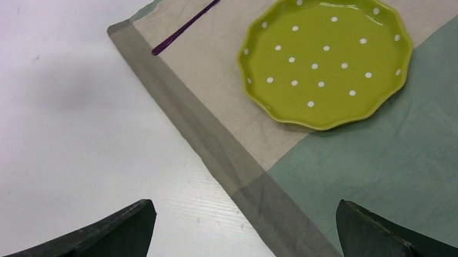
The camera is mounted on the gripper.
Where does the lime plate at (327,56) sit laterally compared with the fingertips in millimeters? right: 99 millimeters
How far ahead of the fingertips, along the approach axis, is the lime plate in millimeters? about 252 millimeters
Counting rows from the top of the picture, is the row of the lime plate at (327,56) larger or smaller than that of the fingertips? smaller
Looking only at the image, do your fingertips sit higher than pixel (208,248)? yes
